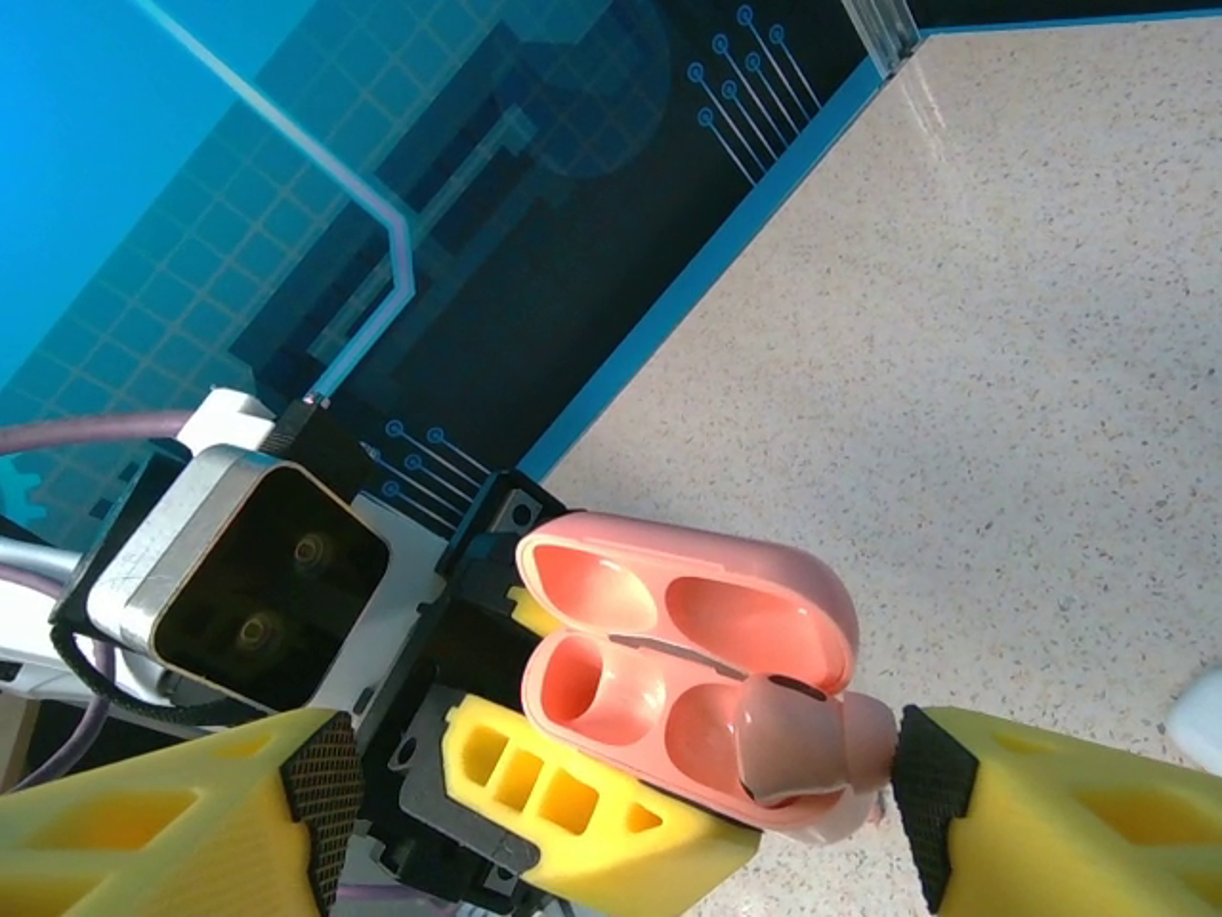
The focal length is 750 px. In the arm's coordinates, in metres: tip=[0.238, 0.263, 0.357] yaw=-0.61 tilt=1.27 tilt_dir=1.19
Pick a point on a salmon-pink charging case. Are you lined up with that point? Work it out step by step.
Salmon-pink charging case: at (673, 612)
Spot straight below the gripper: (624, 744)
Gap right in the image ≈ 0.012 m
Gap up in the image ≈ 0.011 m
Image right, in the arm's axes = (cos(yaw), sin(yaw)) = (cos(-0.61), sin(-0.61)) = (0.820, -0.573)
Image up, in the arm's axes = (-sin(yaw), cos(yaw)) = (0.573, 0.820)
Move = gap right × image right + gap up × image up = 0.012 × (0.820, -0.573) + 0.011 × (0.573, 0.820) = (0.016, 0.002) m
New position = tip + move = (0.238, 0.263) + (0.016, 0.002) = (0.254, 0.265) m
Distance to move = √(0.016² + 0.002²) = 0.016 m
Lined up (within 0.02 m)? 0.016 < 0.02, so yes
